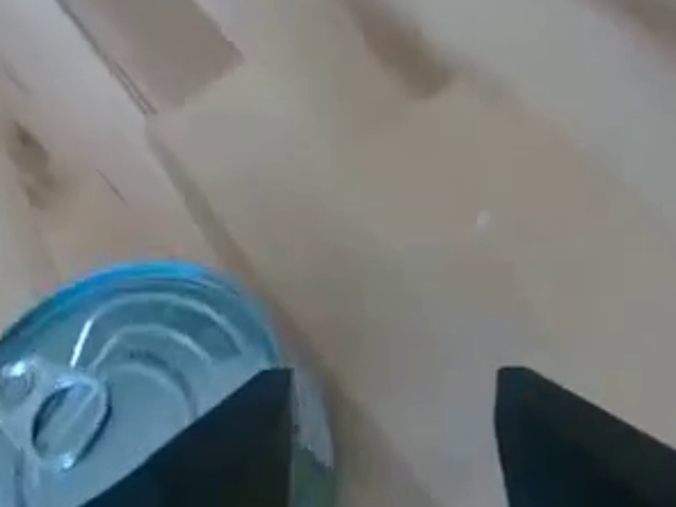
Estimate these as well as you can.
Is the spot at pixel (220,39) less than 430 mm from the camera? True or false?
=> True.
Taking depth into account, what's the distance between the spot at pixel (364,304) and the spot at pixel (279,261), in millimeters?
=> About 29 mm.
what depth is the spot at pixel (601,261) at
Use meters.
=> About 0.173 m.
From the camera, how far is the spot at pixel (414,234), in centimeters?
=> About 19.4 cm.
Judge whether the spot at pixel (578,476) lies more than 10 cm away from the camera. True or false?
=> False.
